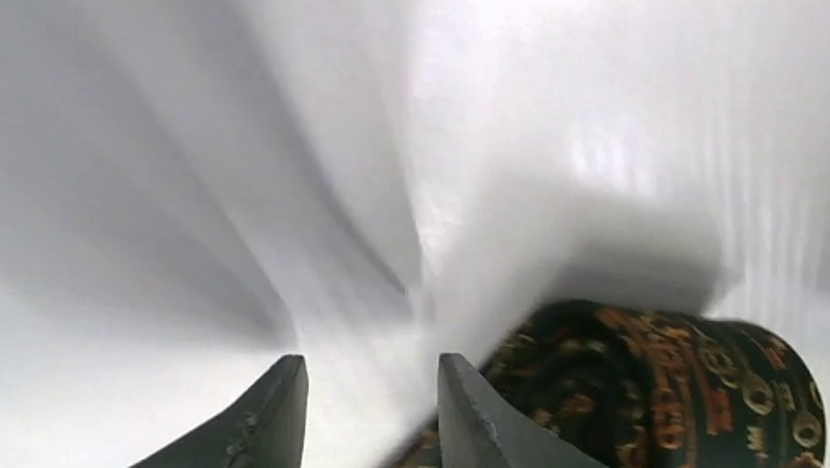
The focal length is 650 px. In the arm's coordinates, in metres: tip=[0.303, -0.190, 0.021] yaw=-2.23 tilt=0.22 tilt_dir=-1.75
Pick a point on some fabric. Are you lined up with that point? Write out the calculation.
Fabric: pixel (687, 402)
Spot straight below the gripper: (359, 338)
Offset right in the image ≈ 0.060 m
Offset up in the image ≈ 0.009 m (measured in the arm's xy plane; from this camera angle, the point appears below the landing spot)
Image right, in the arm's axes = (cos(yaw), sin(yaw)) = (cos(-2.23), sin(-2.23)) = (-0.612, -0.790)
Image up, in the arm's axes = (-sin(yaw), cos(yaw)) = (0.790, -0.612)
Move = offset right × image right + offset up × image up = 0.060 × (-0.612, -0.790) + 0.009 × (0.790, -0.612) = (-0.030, -0.053) m
Target = tip + move = (0.303, -0.190) + (-0.030, -0.053) = (0.273, -0.243) m
Distance to move = √((-0.030)² + (-0.053)²) = 0.061 m
Lined up (within 0.02 m)? 0.061 ≥ 0.02, so no
